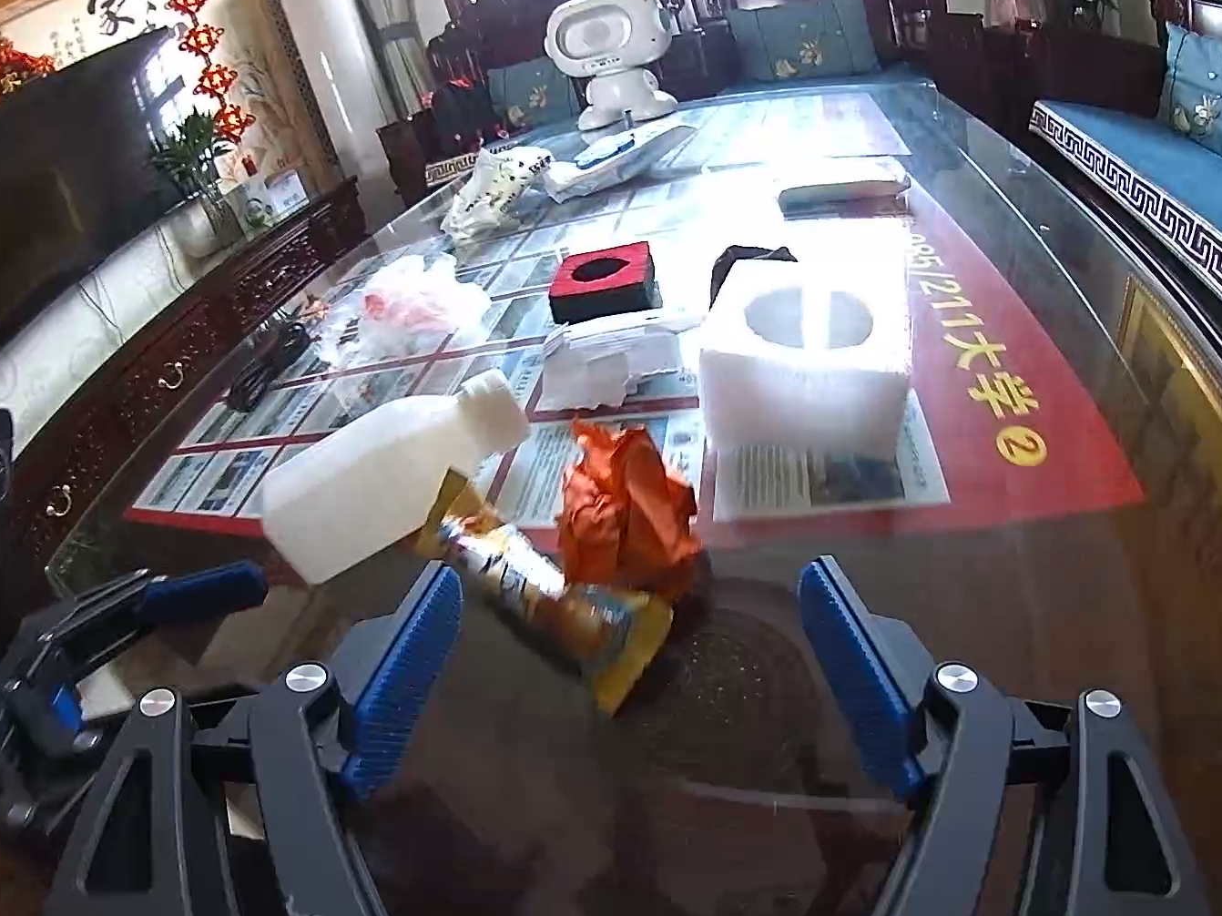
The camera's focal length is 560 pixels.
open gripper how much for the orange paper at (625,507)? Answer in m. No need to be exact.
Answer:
0.04
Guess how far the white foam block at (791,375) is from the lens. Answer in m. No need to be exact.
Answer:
0.20
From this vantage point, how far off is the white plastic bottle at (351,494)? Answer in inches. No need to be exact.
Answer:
9
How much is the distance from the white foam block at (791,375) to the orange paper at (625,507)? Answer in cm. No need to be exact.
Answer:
8
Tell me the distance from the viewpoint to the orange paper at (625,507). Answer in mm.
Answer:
181
